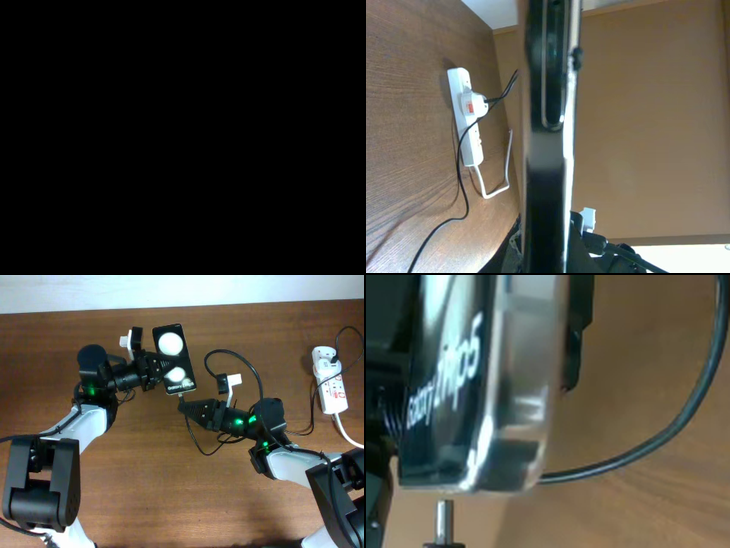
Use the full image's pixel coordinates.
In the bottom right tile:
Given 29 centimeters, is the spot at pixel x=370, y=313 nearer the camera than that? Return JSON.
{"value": true}
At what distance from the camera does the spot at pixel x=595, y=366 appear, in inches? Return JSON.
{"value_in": 27.7}
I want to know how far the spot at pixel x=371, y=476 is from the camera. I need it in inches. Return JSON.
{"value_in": 8.5}
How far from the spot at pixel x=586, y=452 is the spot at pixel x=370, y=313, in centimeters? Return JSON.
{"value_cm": 52.7}
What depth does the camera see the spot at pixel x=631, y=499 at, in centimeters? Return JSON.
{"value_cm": 49.7}
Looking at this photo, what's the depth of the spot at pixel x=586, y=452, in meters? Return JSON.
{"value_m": 0.636}
